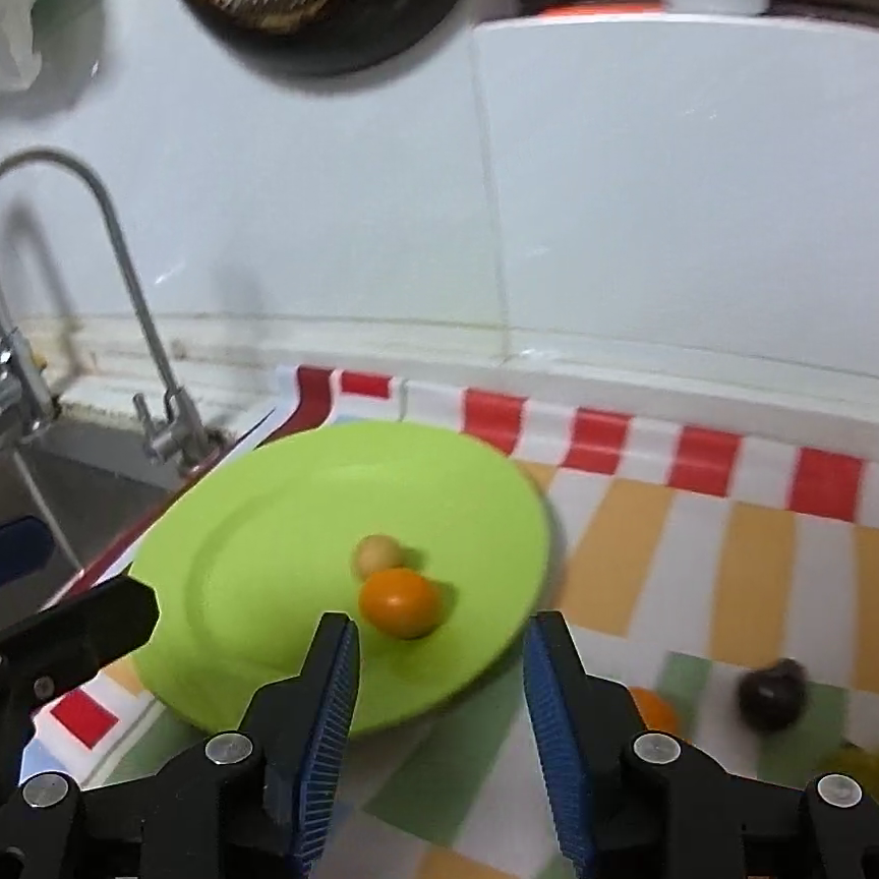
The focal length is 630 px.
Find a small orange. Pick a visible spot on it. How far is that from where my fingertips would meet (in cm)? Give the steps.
Where the fingertips would meet: at (446, 634), depth ~ 12.9 cm
Small orange: at (400, 599), depth ~ 25.8 cm
Forward = object depth - fingertip depth = 25.8 - 12.9 = 12.9 cm
Right of the fingertips ~ -1.8 cm
Down from the fingertips ~ 2.1 cm
Total distance = sqrt(forward**2 + right**2 + down**2) = sqrt(12.9**2 + (-1.8)**2 + 2.1**2) = 13.2 cm
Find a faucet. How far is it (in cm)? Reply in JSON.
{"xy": [185, 438], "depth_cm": 43.3}
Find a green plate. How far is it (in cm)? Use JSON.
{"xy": [247, 559], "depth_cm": 32.8}
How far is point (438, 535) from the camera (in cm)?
32.0
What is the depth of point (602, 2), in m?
0.282
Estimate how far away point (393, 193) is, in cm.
35.8
